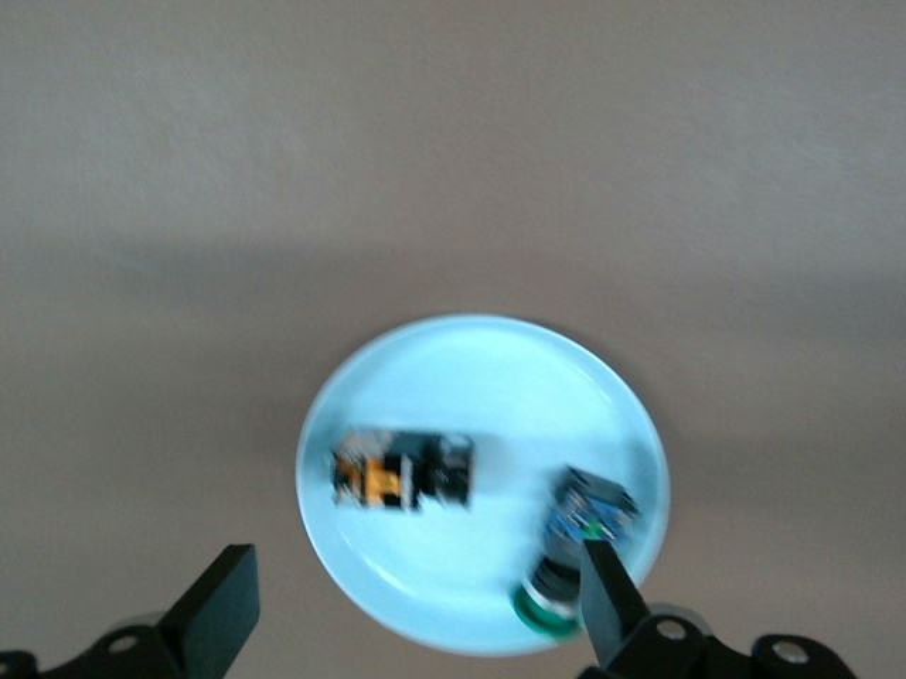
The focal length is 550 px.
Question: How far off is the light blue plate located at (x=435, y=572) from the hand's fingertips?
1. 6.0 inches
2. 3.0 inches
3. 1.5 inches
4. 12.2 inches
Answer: 1

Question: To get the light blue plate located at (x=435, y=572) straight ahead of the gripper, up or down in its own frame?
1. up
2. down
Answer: 2

